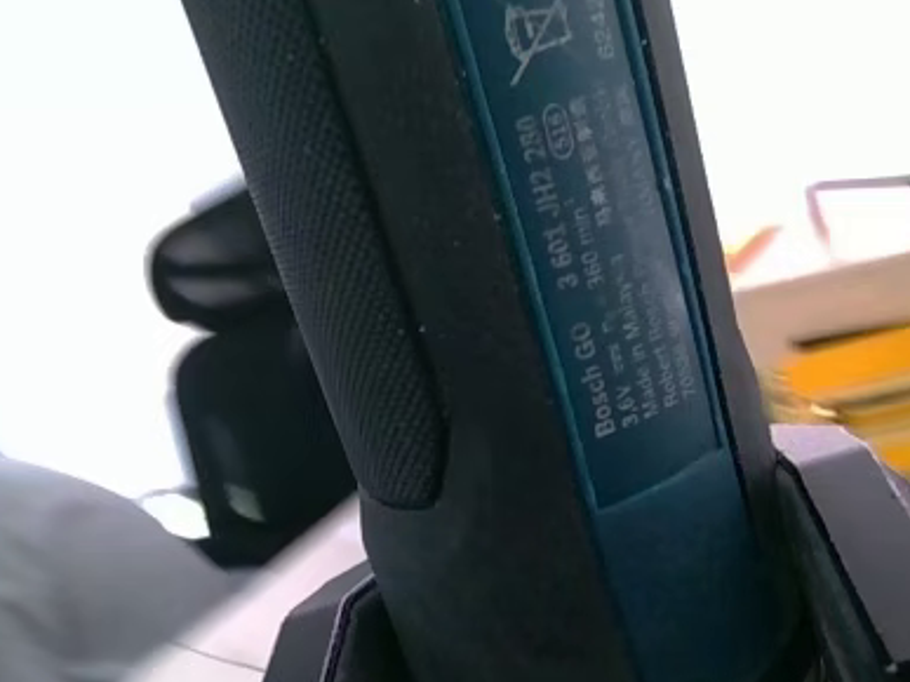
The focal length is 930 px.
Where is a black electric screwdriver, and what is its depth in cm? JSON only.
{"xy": [452, 90], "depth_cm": 5.7}
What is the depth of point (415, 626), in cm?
7.4
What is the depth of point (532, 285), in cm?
6.0
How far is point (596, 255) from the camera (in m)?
0.062
